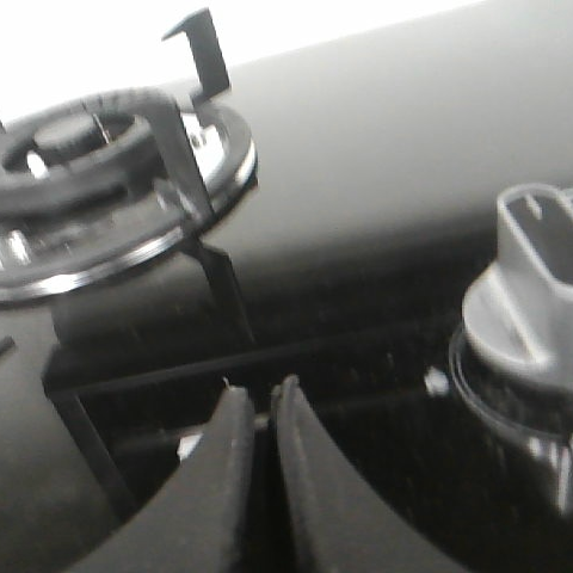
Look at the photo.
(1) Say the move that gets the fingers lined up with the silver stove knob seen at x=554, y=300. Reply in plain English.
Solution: About 65 mm right and 18 mm up.
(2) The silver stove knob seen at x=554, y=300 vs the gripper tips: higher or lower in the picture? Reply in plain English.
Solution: In the picture, the silver stove knob seen at x=554, y=300 appears higher than the gripper tips.
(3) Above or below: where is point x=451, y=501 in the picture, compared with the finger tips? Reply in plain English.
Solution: In the picture, point x=451, y=501 is below the finger tips.
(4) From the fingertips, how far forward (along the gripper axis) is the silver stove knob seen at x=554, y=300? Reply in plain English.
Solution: Roughly 21 mm ahead of the tips.
